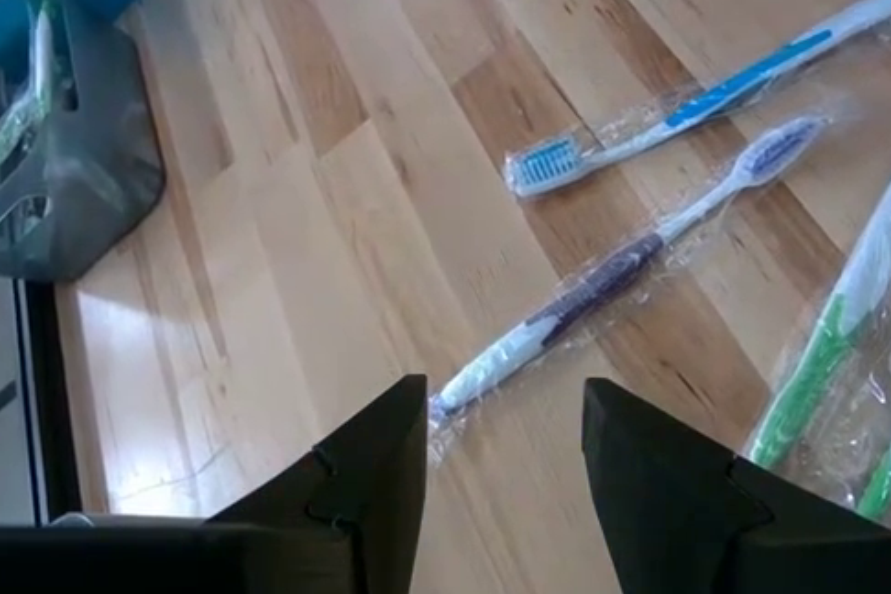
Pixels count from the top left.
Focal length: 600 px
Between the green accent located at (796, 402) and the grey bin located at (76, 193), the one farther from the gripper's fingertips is the grey bin.
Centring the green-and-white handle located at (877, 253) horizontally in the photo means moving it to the left.
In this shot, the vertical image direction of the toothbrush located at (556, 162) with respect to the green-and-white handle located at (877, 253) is up.
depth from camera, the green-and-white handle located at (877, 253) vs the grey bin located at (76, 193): closer
